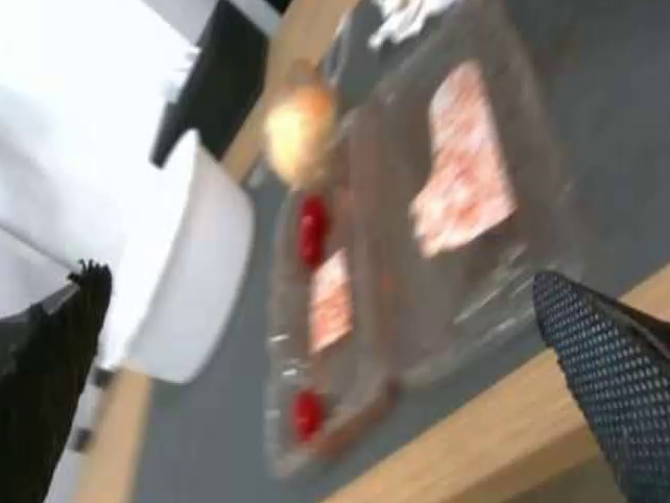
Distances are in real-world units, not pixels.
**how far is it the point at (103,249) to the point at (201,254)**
It's about 68.9 centimetres.

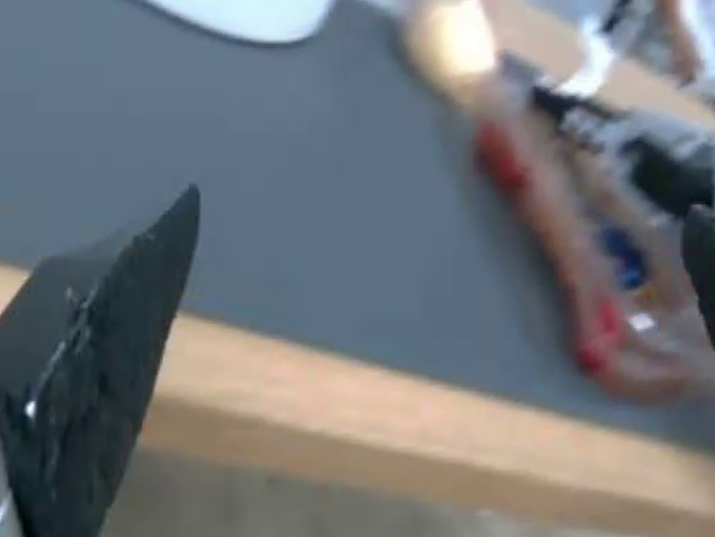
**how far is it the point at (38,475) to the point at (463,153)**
It's about 38.8 centimetres.

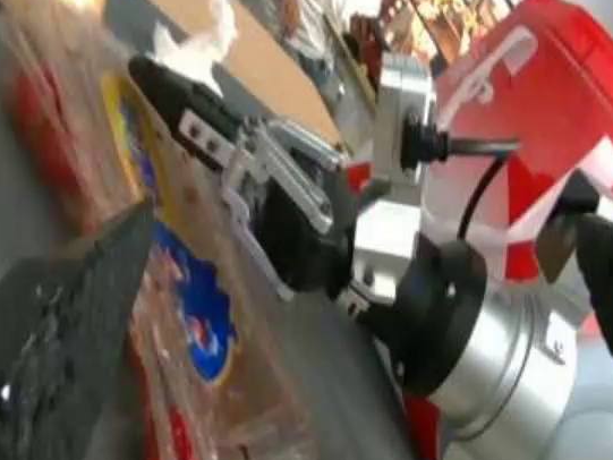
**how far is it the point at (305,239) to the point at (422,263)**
It's about 6.3 centimetres.

